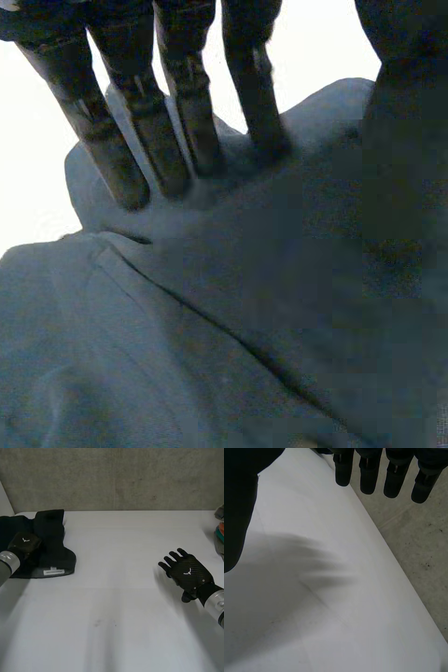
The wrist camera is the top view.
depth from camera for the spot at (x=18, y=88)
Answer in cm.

about 45.9cm

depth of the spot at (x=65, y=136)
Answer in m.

about 0.487m

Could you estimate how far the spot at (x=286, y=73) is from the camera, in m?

about 0.577m

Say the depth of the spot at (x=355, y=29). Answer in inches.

about 19.5in

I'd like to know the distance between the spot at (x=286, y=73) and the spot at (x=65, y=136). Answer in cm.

about 34.1cm

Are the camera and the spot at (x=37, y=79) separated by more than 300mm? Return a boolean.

true

